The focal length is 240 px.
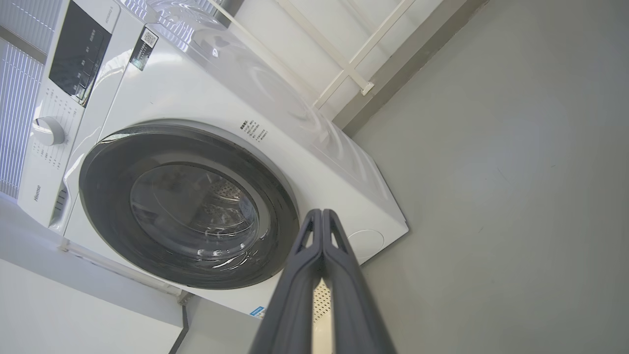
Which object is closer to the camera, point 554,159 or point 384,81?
point 554,159

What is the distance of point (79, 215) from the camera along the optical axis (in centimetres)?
53.8

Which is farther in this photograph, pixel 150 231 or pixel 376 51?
pixel 376 51

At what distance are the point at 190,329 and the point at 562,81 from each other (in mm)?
1966

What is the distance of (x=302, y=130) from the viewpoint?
1.725 ft

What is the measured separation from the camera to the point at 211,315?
1295mm

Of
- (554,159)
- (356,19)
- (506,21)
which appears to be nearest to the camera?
(554,159)

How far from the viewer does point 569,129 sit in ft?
1.41

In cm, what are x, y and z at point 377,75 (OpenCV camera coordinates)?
(30.7, -47.4, 114.8)

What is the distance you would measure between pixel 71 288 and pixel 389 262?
68.10 inches

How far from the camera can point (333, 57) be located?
1.03 metres

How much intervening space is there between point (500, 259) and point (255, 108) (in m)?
0.50

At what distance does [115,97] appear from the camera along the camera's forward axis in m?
0.41

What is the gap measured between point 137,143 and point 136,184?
0.13 metres

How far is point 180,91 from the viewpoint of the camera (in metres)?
0.40

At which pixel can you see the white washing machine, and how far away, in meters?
(206, 94), 0.406 meters

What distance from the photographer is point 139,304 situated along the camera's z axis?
1.44m

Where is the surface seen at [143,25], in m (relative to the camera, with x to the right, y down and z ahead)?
(-0.257, -0.227, 0.355)
